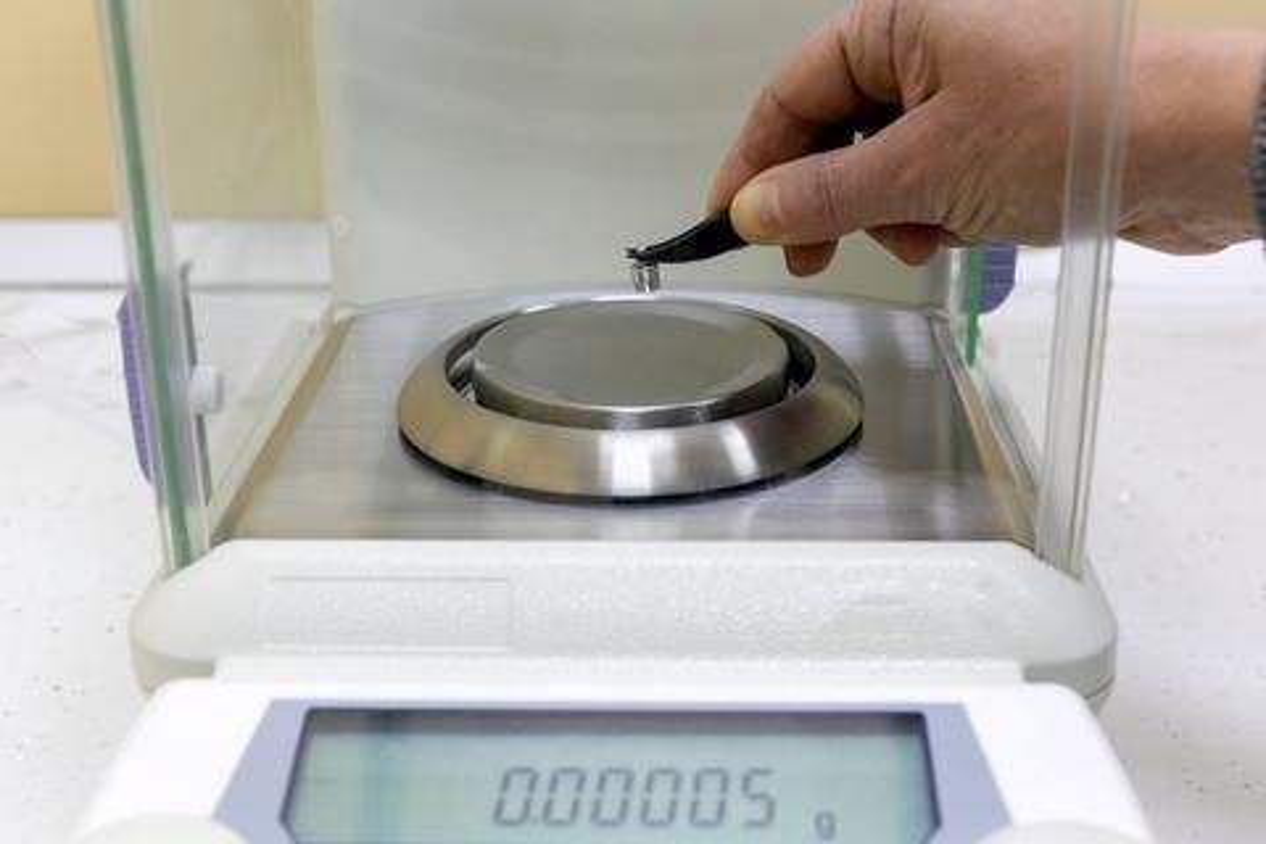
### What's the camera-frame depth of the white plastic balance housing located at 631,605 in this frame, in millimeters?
about 489 mm

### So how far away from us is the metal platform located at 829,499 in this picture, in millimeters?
about 537 mm

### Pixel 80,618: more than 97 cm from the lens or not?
nope

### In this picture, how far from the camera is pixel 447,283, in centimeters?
about 69.7 cm

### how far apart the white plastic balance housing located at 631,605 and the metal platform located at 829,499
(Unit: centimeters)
about 7.0 cm

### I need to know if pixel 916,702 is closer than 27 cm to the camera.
nope

